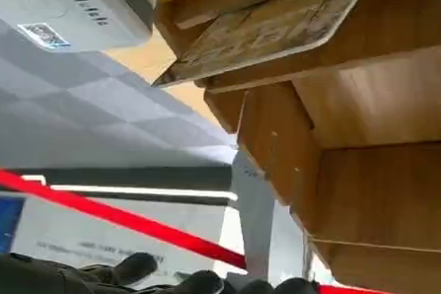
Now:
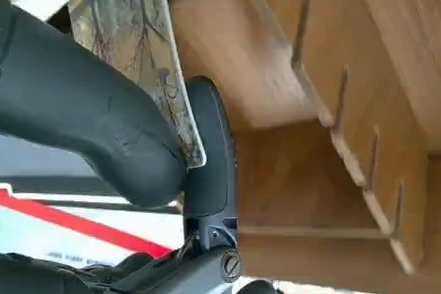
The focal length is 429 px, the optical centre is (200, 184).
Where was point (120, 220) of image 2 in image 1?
[152, 211]
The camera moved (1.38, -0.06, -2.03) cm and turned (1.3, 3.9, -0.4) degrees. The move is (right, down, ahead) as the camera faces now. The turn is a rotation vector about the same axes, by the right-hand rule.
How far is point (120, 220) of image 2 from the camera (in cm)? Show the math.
Same point in image 1: (152, 211)
Lens distortion: small
Without the rotation = (152, 211) rotated by (-1.3, -3.9, 0.4) degrees = (122, 221)
Shift in x = 122 - 120 = 2 px, too small to triangulate
Estimated depth ≈ 388.2 cm
